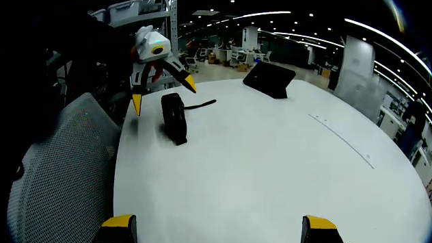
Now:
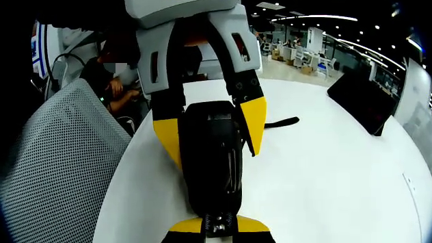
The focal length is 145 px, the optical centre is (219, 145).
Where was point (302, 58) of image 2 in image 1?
[237, 57]
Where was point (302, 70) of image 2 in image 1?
[238, 69]
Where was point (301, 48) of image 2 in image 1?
[236, 48]
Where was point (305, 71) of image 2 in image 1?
[242, 69]
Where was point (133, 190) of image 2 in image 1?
[136, 143]
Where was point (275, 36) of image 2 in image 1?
[211, 40]
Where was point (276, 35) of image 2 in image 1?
[212, 40]
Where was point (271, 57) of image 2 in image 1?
[208, 61]
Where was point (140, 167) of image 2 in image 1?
[136, 134]
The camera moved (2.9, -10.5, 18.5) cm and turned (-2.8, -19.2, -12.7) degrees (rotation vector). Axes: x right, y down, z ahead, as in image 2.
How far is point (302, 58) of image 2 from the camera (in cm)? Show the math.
Match in image 1: (237, 57)
Lens distortion: too large to triangulate
Depth by eye ≈ 298.7 cm
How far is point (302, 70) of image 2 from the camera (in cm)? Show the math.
Match in image 1: (238, 69)
Lens distortion: too large to triangulate
Depth by eye ≈ 306.1 cm
